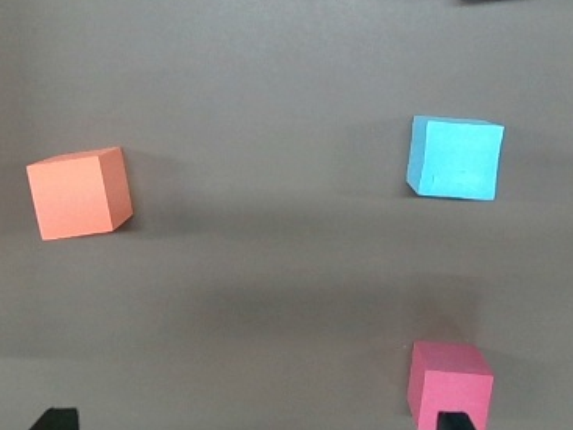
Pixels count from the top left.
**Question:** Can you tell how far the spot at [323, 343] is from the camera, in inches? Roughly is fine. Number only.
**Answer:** 22

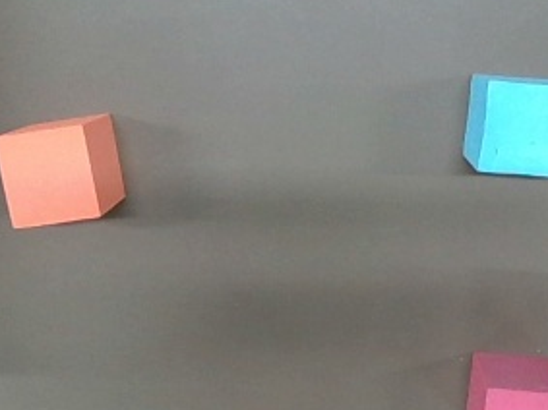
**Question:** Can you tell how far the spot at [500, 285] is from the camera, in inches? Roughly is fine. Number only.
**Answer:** 22

